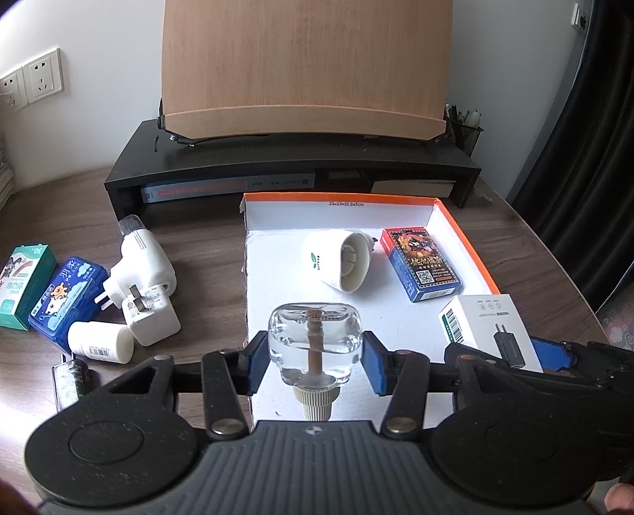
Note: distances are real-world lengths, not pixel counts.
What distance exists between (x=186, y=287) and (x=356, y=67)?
0.328 meters

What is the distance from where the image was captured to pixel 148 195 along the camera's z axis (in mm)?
336

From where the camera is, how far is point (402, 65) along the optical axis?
0.317m

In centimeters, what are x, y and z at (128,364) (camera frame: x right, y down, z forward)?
(-15.7, 7.9, 20.3)

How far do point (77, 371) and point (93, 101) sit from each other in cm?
42.9

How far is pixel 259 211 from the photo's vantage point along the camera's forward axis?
30.7cm

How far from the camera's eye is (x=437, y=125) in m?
0.365

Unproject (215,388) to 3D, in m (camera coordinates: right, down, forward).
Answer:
(-0.029, 0.034, 0.077)

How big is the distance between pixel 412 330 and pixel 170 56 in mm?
396

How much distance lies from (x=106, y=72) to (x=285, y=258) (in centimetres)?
42.6

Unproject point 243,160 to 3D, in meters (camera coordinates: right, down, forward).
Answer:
(-0.075, -0.116, 0.290)

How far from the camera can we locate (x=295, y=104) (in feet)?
1.034

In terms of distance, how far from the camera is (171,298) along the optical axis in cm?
25.6

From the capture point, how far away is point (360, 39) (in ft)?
0.940

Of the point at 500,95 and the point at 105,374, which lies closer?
the point at 105,374

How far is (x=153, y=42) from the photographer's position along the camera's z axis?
0.296 m

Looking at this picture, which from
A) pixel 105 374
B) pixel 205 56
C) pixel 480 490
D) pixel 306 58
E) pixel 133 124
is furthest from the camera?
pixel 133 124

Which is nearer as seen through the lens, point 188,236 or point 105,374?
point 105,374

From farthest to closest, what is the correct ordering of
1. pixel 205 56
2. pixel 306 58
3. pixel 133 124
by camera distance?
pixel 133 124 > pixel 306 58 > pixel 205 56

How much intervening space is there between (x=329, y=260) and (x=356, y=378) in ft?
0.326

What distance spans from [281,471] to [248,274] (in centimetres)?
24.6

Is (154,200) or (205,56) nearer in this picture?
(205,56)

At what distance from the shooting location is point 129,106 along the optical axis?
358mm
